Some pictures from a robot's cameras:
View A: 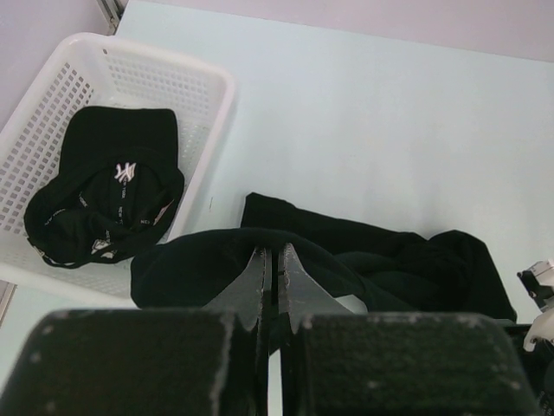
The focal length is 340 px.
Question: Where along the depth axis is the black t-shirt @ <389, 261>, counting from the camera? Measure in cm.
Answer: 44

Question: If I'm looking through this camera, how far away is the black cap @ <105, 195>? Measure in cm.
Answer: 50

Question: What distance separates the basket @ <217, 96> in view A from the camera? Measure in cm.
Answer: 50

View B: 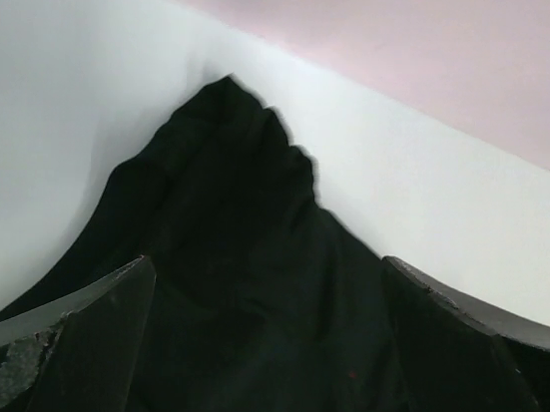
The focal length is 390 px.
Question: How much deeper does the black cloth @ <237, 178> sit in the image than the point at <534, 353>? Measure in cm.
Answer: 14

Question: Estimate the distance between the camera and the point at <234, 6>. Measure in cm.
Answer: 21

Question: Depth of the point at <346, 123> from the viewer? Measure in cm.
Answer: 27

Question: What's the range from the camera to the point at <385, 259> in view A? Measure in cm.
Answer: 44

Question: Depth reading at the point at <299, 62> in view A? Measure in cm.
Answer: 62

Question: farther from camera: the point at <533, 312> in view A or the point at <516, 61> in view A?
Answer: point at <516, 61> in view A

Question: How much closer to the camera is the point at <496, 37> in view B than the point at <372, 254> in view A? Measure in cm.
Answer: 25

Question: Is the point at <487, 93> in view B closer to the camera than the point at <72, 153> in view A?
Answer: Yes

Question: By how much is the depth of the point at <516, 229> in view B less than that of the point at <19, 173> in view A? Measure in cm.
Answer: 9

